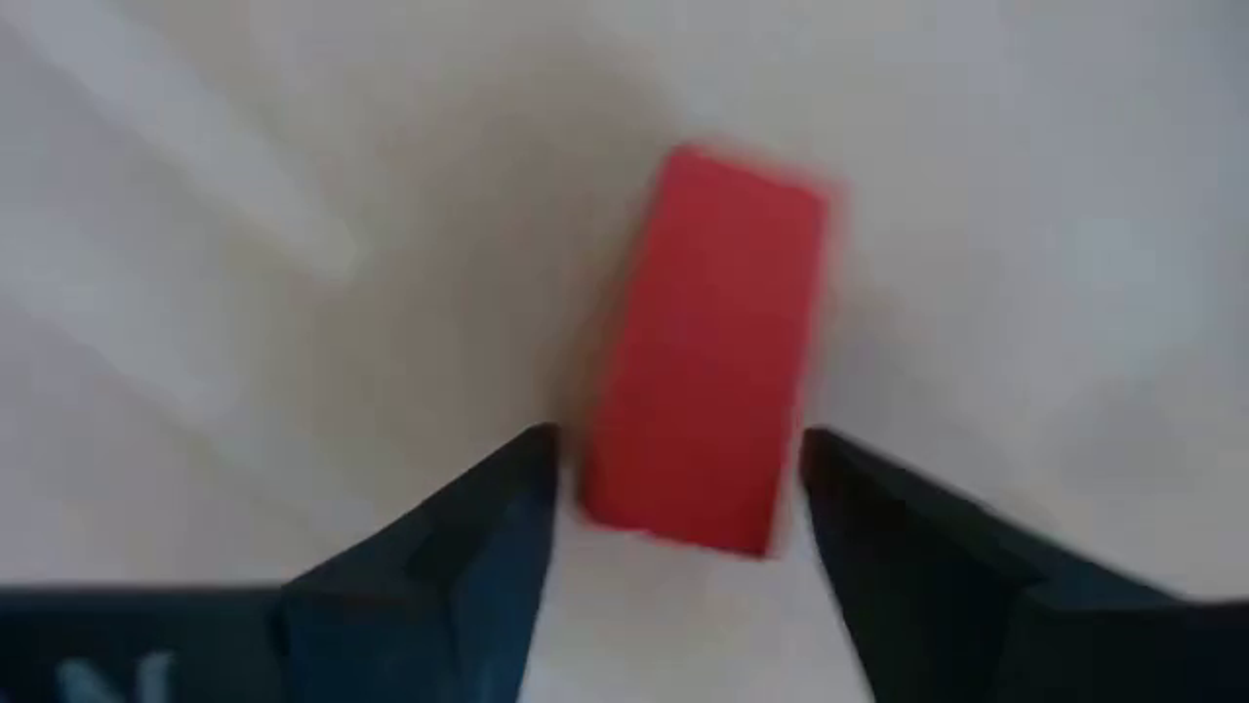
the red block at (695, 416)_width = 2.8cm.
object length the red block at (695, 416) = 5.7cm.
